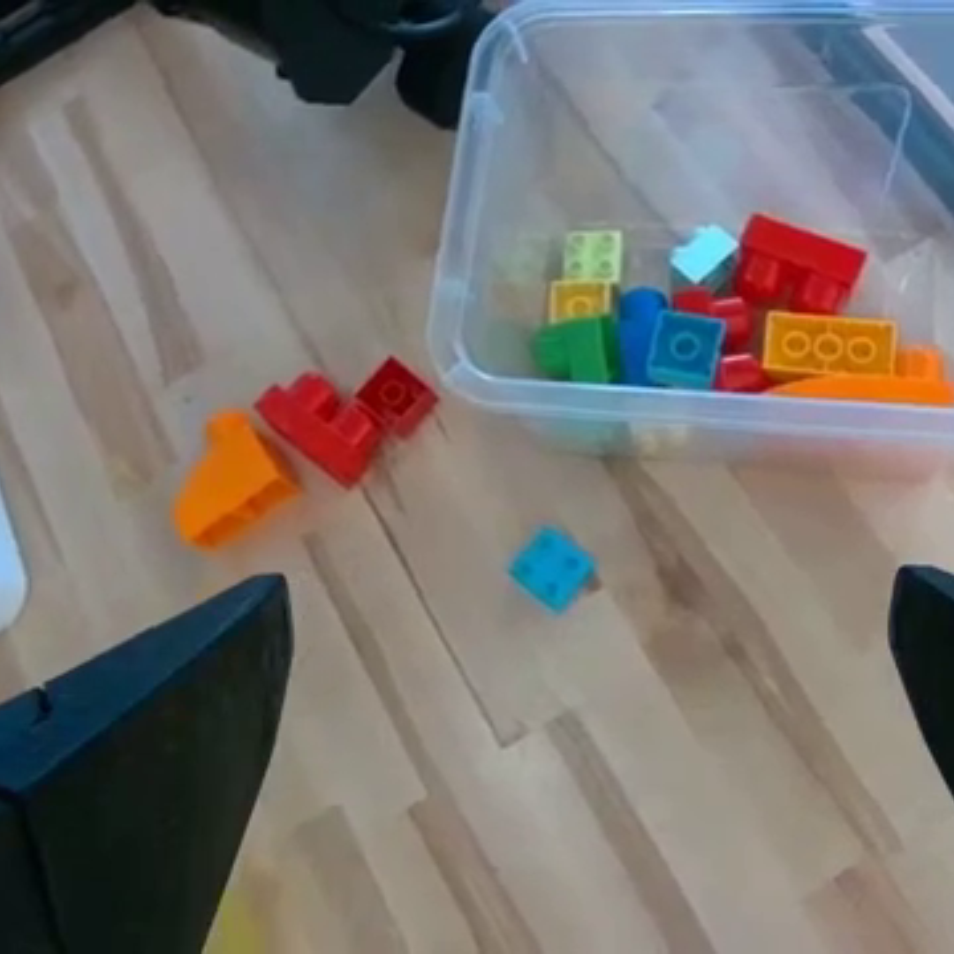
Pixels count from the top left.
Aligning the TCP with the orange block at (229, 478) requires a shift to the left.
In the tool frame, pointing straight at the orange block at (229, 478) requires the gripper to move down.
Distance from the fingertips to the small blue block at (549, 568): 33.0 centimetres.
